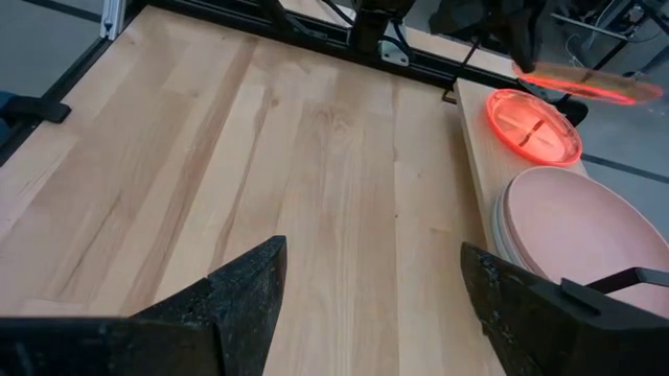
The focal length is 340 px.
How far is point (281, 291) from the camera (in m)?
0.10
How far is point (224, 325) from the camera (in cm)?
6.3
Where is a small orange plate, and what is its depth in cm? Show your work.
Location: (533, 128)
Edges: (486, 102), (579, 155)
Size in the image = √((579 − 486)² + (155 − 102)²) = 107 px
True size ≈ 14.6 cm
Depth = focal length × true size / size in the image = 340 × 14.6 / 107 = 46.4 cm
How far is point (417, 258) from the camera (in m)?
0.39
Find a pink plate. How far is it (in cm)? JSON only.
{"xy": [583, 235], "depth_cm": 37.9}
